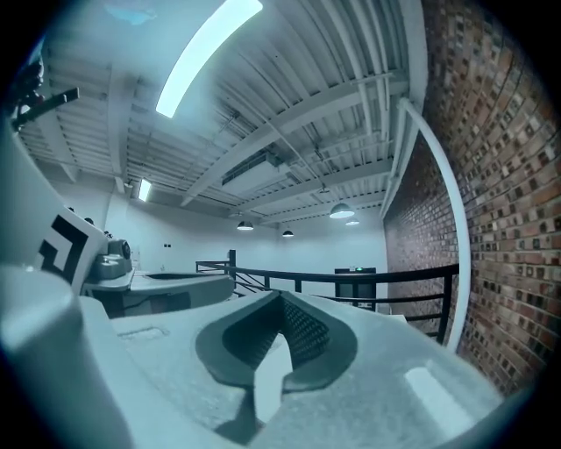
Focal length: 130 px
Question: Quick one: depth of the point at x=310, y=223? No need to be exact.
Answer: 6.6 metres, roughly.

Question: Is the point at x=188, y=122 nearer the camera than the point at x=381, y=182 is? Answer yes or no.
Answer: Yes.

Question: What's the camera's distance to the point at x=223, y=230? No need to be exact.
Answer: Somewhere near 5.0 metres.

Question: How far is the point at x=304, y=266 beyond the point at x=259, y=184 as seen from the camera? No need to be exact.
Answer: The point at x=304, y=266 is 3.7 metres farther back.

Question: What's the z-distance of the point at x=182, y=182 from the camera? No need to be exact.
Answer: 3.0 metres or so.

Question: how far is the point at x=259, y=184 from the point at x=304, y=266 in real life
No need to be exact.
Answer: 5.0 metres

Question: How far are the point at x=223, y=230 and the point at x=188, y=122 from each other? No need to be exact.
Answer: Best guess: 4.1 metres.

